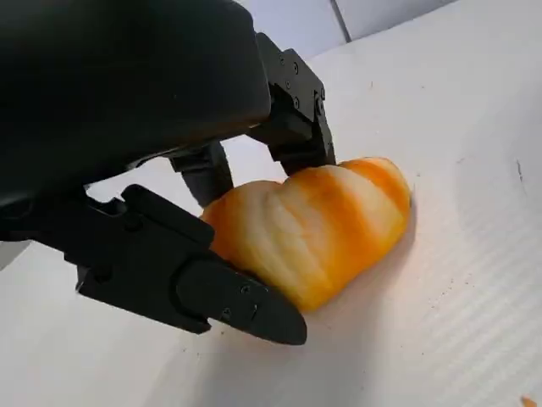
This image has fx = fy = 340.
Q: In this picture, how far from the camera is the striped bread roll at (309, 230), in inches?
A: 4.9
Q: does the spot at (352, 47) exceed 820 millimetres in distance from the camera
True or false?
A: false
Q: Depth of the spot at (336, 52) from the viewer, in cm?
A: 42.5
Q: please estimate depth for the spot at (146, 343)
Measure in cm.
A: 18.2
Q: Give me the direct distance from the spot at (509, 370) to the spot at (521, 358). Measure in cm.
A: 0.5
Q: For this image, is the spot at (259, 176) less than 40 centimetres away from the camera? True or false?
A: true
